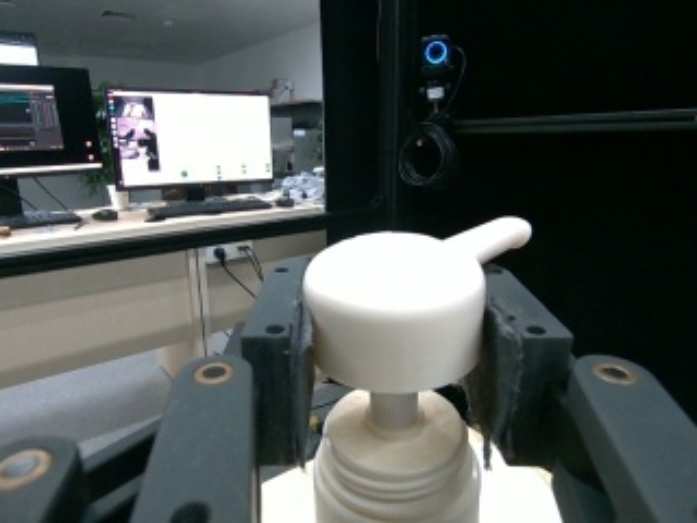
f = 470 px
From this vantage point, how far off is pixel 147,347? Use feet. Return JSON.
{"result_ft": 5.2}
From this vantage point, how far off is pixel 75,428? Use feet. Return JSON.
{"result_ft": 5.6}
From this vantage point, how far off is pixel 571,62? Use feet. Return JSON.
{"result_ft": 3.3}
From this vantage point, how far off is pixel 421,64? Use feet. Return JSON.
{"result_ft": 4.0}
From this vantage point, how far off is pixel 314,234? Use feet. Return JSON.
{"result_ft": 6.1}
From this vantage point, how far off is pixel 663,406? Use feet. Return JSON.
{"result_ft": 0.2}
